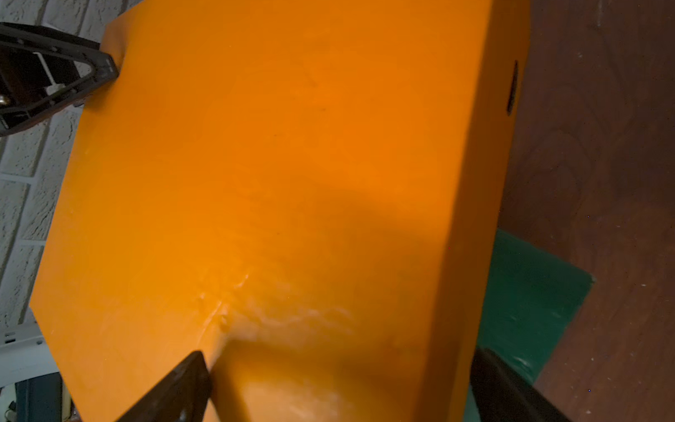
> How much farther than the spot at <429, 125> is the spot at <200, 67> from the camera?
About 70mm
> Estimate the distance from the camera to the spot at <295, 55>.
About 98mm
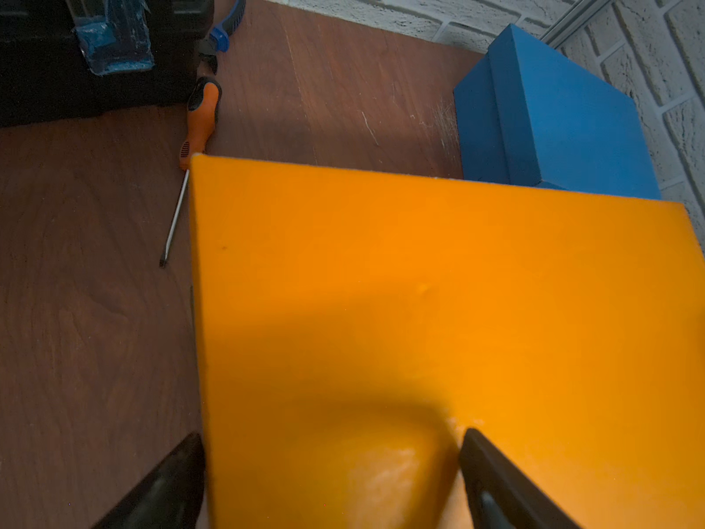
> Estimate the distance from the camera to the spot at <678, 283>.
About 182mm
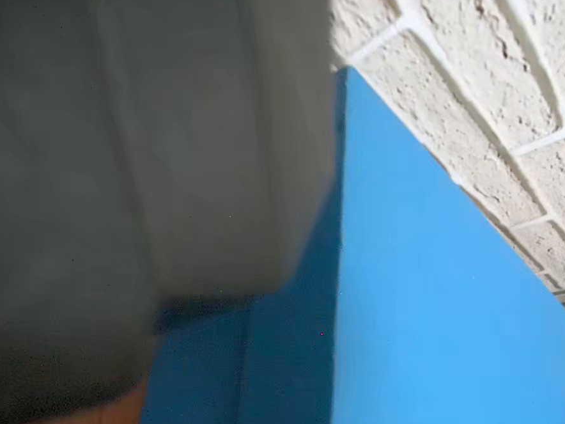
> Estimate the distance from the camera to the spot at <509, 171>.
About 377mm
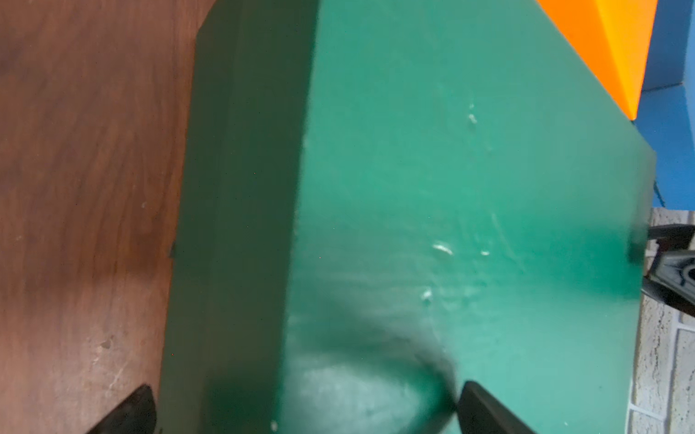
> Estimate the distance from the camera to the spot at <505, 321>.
About 121mm
